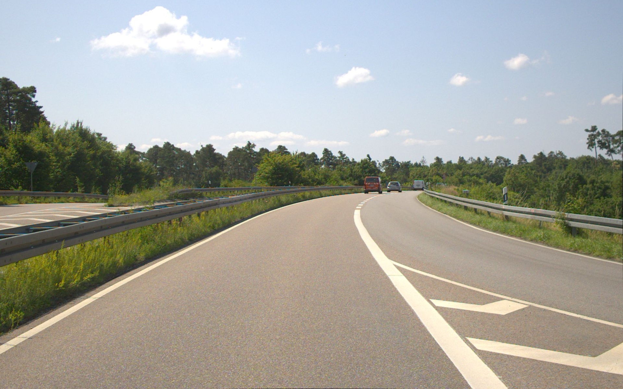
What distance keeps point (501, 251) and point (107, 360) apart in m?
15.8

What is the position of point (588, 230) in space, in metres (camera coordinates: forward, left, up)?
(27.06, -6.79, -0.97)

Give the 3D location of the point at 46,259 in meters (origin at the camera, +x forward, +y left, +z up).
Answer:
(14.38, 3.40, -0.88)

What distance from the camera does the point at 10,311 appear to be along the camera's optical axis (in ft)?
37.5

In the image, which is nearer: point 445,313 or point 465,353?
point 465,353

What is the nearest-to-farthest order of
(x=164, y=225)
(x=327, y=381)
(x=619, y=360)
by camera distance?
1. (x=327, y=381)
2. (x=619, y=360)
3. (x=164, y=225)

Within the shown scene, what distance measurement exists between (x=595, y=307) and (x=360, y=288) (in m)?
3.28

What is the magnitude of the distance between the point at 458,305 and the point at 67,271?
486cm

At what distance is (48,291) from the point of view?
13.1 metres

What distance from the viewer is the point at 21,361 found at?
902cm

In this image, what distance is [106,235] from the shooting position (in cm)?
1786

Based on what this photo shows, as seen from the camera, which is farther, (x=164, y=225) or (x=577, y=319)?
(x=164, y=225)

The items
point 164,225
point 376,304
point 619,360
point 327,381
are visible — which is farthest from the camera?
point 164,225

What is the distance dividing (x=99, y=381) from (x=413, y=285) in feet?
26.9

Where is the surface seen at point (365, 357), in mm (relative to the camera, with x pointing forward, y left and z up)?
(9302, -468, -1388)

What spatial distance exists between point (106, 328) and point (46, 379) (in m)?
2.72

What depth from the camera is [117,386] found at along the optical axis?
7.93 meters

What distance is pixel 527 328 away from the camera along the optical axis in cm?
1112

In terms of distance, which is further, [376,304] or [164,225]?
[164,225]

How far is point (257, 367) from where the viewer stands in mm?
8788

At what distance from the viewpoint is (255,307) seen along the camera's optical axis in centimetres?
1285

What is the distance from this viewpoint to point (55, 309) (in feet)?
40.8

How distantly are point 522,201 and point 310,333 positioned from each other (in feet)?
83.6
